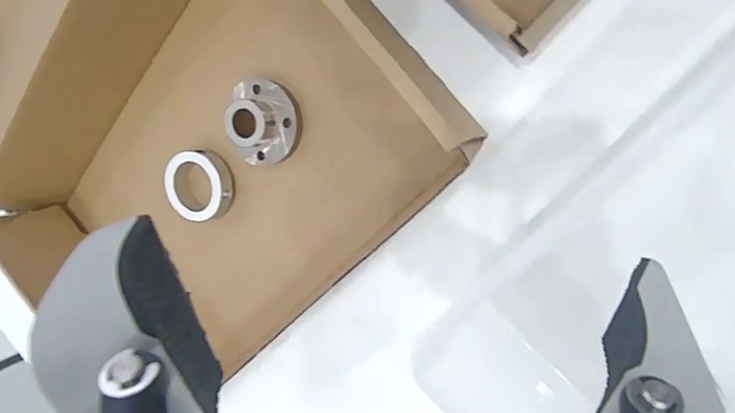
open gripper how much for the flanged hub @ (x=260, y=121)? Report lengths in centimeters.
About 4.8 centimeters.
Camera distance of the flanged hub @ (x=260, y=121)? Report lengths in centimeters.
About 29.0 centimeters.
